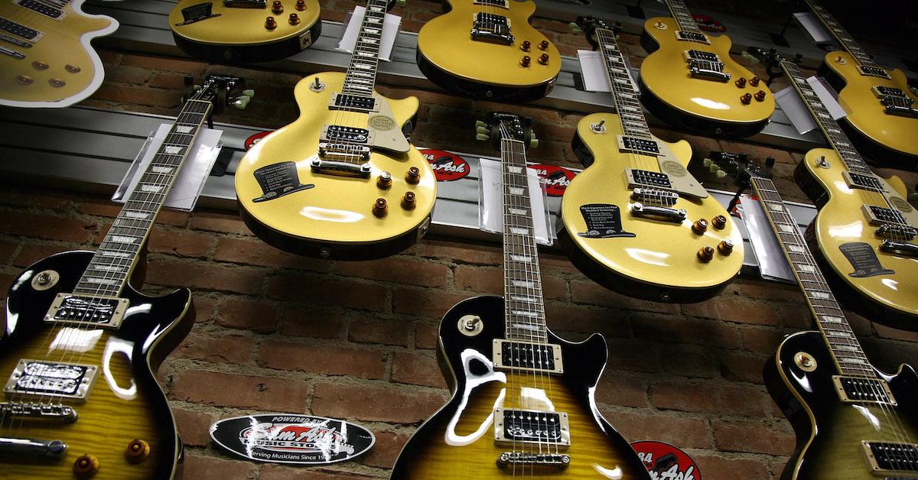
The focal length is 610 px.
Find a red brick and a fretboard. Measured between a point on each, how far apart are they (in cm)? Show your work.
Red brick: at (239, 390), depth ~ 98.7 cm
Fretboard: at (520, 251), depth ~ 103.4 cm
Offset in the image plane ~ 51.1 cm
Depth offset = 103.4 - 98.7 = 4.7 cm
Total distance = sqrt(offset in the image plane**2 + depth offset**2) = sqrt(51.1**2 + 4.7**2) = 51.3 cm
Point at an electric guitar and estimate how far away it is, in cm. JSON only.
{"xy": [642, 202], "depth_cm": 109.2}
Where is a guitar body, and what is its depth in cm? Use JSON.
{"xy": [336, 196], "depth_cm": 95.5}
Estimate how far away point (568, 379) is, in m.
0.868
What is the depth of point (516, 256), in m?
1.024
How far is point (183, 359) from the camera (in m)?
1.015
